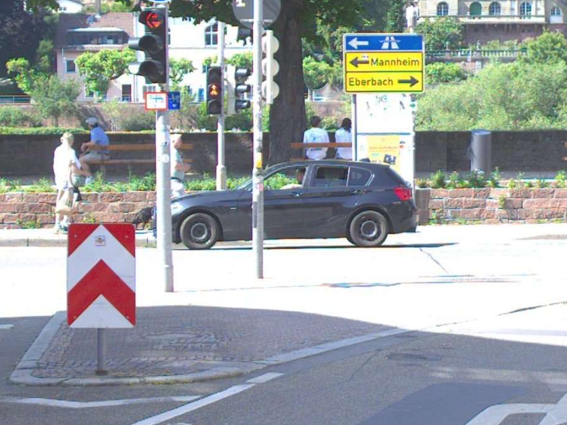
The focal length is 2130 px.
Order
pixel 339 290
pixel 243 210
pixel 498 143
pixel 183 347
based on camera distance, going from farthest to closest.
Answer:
pixel 498 143 → pixel 243 210 → pixel 339 290 → pixel 183 347

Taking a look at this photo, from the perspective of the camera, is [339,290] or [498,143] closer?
[339,290]

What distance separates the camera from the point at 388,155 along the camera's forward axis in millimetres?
39875

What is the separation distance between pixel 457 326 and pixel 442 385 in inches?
181

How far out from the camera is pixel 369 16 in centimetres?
4758

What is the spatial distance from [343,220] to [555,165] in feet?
53.3

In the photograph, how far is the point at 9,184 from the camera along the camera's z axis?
132 feet

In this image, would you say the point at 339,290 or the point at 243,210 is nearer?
the point at 339,290

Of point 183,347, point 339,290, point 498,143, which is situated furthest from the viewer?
point 498,143

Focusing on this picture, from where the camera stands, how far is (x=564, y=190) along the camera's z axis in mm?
39686

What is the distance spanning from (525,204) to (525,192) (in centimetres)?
22

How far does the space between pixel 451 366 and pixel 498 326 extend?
11.9 ft

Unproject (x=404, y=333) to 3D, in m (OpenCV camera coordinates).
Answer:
(1.08, 1.08, 19.12)

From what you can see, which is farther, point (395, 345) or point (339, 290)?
point (339, 290)

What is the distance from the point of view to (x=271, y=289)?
2358 centimetres

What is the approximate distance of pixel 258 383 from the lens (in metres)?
15.1

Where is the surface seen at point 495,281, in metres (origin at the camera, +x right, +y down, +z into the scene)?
(2.49, 0.80, 24.95)

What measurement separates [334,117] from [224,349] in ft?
81.8

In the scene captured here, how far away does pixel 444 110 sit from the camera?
39407 millimetres

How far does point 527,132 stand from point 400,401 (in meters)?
35.2

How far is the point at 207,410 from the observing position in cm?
1381

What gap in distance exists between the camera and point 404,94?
3978 cm

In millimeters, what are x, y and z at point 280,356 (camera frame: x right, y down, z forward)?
(-21, 1146, 17058)
